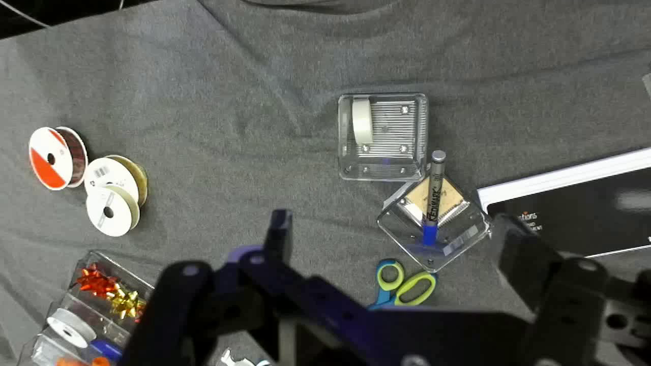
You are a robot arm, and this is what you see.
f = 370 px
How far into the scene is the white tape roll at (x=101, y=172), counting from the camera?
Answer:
23.5 in
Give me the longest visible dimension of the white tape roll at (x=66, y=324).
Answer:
3.1 in
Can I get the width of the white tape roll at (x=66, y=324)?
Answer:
1.9 in
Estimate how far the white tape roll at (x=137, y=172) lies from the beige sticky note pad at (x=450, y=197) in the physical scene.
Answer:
18.9 in
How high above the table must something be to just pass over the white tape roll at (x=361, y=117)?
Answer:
1.4 in
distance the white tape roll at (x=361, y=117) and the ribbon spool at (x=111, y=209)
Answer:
16.8 in
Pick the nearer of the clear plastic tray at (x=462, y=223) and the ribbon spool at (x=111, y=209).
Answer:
the clear plastic tray
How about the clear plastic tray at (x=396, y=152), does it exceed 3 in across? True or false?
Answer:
true
